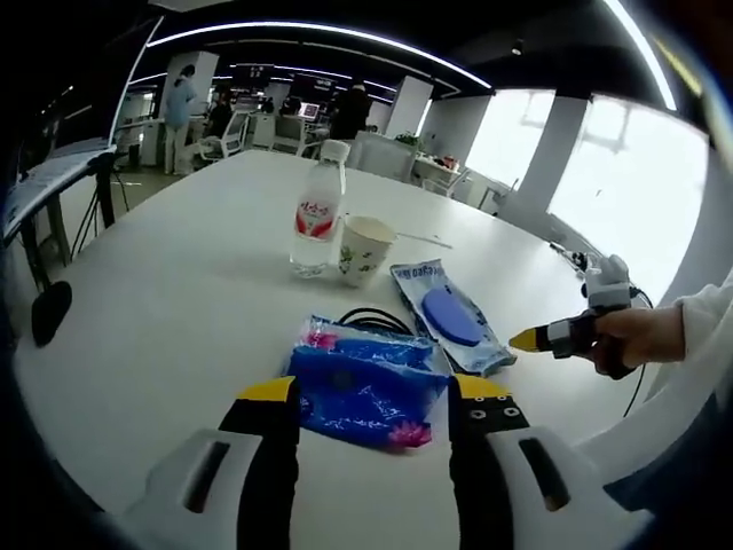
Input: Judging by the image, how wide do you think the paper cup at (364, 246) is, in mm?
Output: ~59 mm
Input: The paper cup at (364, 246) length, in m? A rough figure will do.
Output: ~0.10 m
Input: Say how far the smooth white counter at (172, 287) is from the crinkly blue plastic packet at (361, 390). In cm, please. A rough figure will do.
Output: ~25 cm
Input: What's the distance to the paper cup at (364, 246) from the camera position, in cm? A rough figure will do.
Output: ~30 cm
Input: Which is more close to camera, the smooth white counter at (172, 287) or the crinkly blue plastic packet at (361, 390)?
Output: the crinkly blue plastic packet
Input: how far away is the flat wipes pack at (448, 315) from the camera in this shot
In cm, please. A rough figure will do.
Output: ~33 cm
